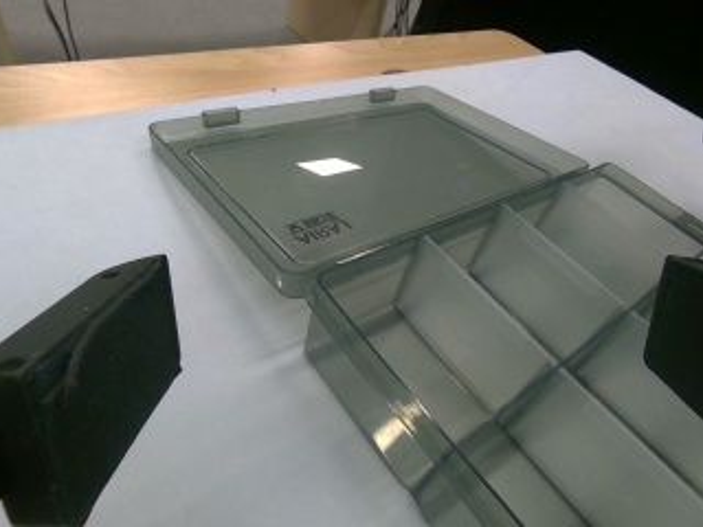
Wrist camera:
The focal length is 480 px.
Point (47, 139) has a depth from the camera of 23.1 cm.
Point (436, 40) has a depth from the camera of 51.0 cm.
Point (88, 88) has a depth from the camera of 30.6 cm.
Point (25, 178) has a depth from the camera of 20.9 cm.
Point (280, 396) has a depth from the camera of 16.4 cm.
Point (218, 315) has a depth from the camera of 18.2 cm.
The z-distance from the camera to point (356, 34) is 182.7 cm.
